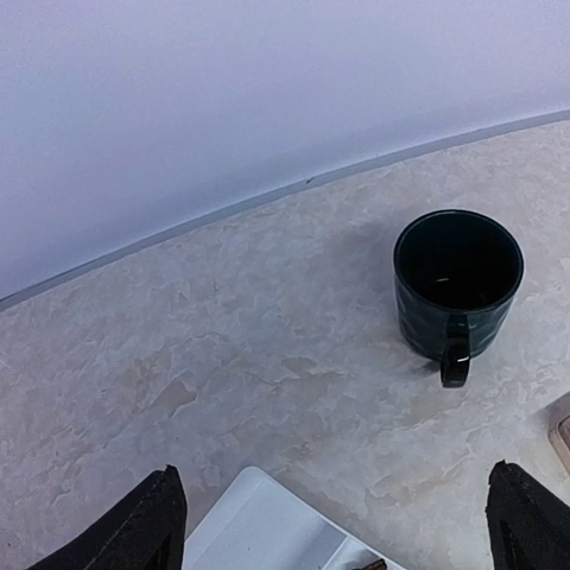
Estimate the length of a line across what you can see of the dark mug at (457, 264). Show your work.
Actual span: about 11.2 cm
Opposite edges: (415, 350), (482, 215)
Span in the image = sqrt((482 - 415)^2 + (350 - 215)^2) = 151 px
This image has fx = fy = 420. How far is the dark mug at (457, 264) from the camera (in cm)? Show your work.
Depth = focal length * actual span / span in the image = 420 * 11.2 / 151 = 31.2 cm
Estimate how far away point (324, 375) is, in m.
0.33
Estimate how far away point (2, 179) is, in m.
0.34
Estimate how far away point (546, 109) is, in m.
0.51
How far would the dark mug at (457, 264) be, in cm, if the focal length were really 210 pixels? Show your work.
Depth = focal length * actual span / span in the image = 210 * 11.2 / 151 = 15.6 cm
